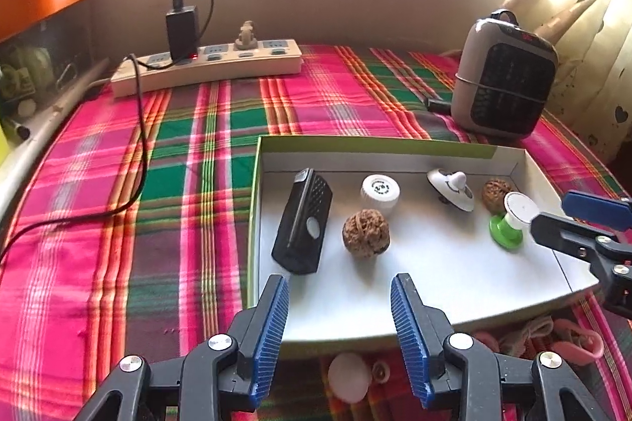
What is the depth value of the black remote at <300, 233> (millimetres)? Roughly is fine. Roughly 170 mm from the viewpoint.
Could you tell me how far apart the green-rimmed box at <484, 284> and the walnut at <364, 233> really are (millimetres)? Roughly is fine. About 94 mm, straight-line.
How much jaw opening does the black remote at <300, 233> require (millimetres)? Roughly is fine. 27 mm wide.
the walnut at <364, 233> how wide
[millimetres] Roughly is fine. I'd put it at 28 mm.
